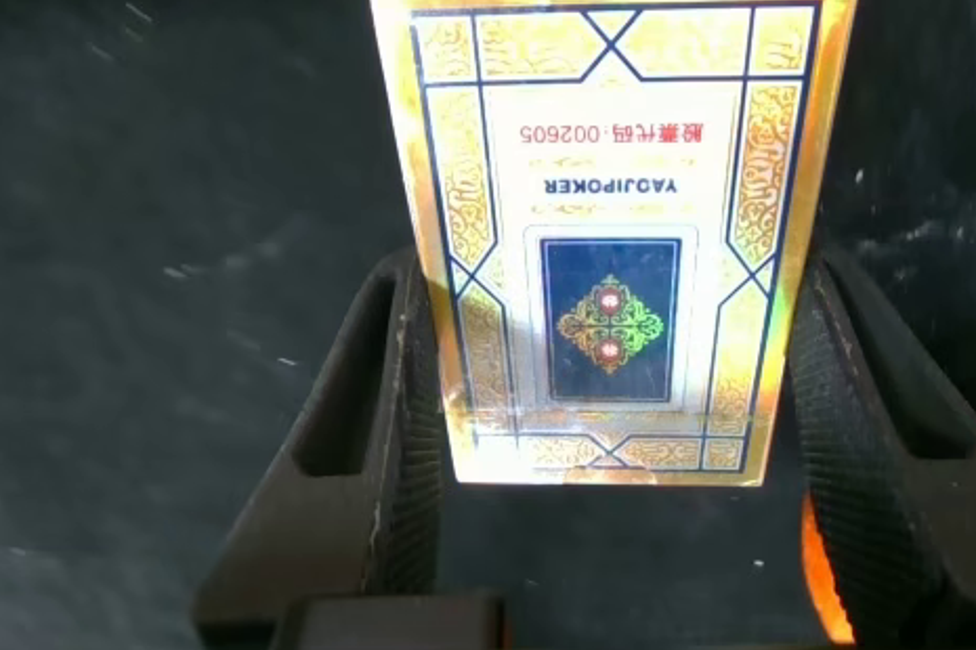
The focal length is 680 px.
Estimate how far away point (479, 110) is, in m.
0.090
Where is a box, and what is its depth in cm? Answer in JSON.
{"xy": [611, 76], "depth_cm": 8.7}
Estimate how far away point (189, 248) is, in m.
0.217
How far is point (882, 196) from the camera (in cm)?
17.3
